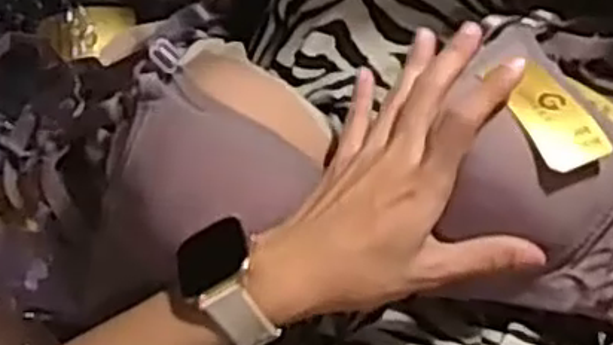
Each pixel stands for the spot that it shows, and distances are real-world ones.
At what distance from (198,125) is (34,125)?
20.7 centimetres

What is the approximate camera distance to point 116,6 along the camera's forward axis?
646 mm

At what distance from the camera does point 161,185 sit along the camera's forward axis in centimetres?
48.0

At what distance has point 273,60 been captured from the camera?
0.599 m

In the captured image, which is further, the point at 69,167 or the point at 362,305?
the point at 69,167

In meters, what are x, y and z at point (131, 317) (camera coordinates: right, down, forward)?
(-0.083, 0.069, 0.441)

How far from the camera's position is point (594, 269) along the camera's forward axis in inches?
19.05

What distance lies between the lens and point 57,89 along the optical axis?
640 mm

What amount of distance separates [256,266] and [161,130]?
10.0 cm

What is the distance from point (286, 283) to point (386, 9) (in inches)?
8.30

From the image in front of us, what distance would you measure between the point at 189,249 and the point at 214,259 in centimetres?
1.8

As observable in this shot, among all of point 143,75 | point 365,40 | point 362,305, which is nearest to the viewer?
point 362,305

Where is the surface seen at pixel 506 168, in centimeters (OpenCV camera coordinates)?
(9.6, -0.2, 44.9)

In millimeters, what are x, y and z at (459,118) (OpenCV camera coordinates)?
(71, -25, 433)

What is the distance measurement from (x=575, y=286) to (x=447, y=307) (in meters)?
0.071

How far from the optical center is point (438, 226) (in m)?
0.456

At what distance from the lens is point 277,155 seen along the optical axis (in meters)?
0.485

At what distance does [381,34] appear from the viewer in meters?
0.566

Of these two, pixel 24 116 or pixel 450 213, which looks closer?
pixel 450 213

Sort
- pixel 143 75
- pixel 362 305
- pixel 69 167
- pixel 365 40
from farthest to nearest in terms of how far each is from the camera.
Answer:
pixel 69 167 > pixel 365 40 > pixel 143 75 > pixel 362 305

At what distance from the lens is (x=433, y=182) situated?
440 millimetres

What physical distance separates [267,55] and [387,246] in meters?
0.208

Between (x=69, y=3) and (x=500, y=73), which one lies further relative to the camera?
(x=69, y=3)
